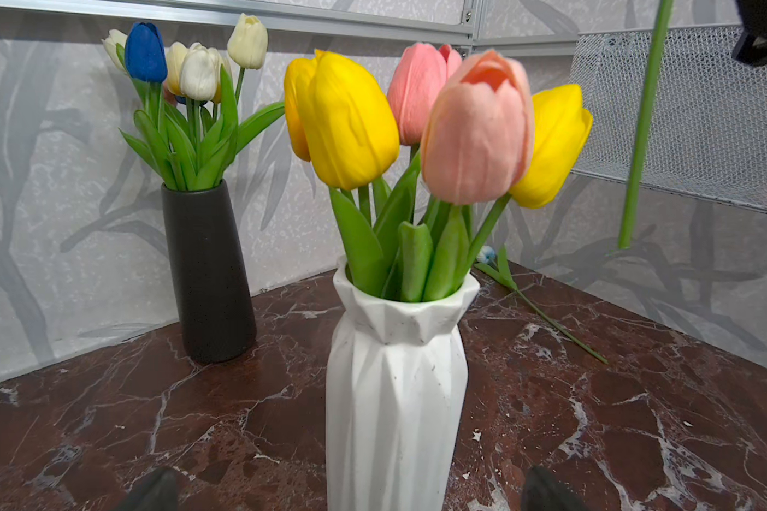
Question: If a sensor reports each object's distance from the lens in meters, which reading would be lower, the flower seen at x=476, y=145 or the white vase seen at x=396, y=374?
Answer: the flower

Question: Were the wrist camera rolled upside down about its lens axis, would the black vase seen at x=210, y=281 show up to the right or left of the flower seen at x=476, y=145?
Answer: right

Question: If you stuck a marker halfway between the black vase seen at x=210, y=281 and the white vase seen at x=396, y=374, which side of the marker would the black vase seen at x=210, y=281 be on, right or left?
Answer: left

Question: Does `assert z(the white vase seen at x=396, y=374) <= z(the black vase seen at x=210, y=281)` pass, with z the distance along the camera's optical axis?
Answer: yes

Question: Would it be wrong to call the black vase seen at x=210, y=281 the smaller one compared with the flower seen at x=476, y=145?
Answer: yes

